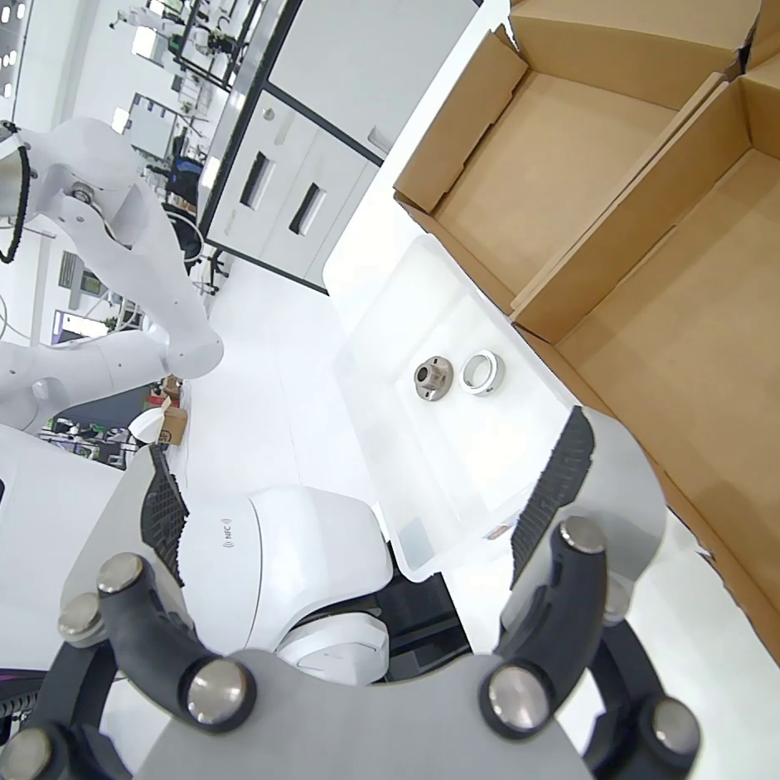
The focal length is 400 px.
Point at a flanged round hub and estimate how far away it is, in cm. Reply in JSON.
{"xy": [433, 377], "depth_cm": 46.9}
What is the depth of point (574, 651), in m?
0.062
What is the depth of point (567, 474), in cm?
8.6
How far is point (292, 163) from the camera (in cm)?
86.6
